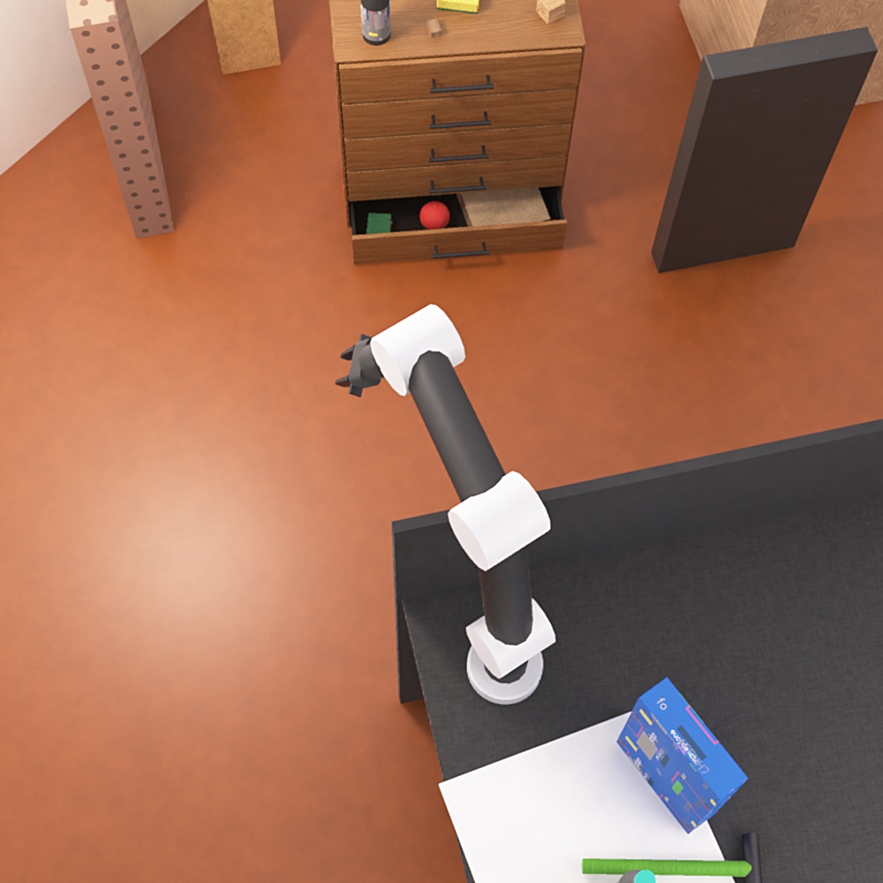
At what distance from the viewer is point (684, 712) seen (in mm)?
2210

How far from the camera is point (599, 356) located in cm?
358.9

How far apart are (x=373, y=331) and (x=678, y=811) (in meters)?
1.61

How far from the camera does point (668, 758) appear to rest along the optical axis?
2.26m

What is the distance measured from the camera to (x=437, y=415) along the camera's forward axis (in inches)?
83.22

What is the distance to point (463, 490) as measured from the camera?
2.06 metres

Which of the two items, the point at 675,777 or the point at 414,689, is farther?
the point at 414,689

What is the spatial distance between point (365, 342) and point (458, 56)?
1.11 m

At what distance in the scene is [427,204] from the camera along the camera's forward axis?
12.104 ft

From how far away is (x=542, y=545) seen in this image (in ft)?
8.20

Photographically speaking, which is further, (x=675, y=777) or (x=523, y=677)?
(x=523, y=677)

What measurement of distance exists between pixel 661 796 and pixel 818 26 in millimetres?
2070

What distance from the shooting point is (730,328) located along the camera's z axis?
3.63m

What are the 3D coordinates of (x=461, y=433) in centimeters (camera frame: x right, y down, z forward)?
(2.9, -1.2, 208.9)

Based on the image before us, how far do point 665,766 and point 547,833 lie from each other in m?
0.24

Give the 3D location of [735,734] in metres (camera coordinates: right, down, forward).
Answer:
(0.503, 0.500, 2.482)

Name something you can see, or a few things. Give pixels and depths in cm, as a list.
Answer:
- hammer (686, 866): 236.0 cm

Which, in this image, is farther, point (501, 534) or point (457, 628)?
point (457, 628)
